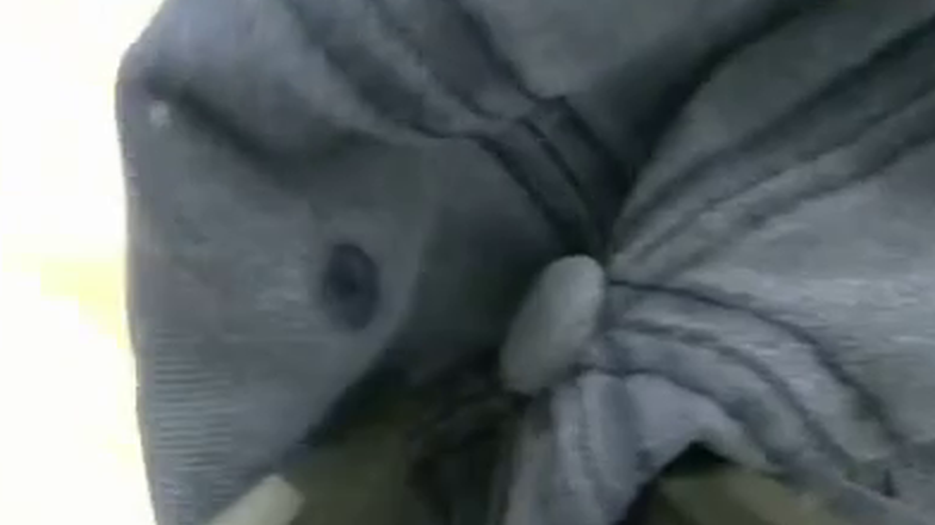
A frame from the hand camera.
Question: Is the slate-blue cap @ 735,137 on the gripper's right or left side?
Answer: That's right.

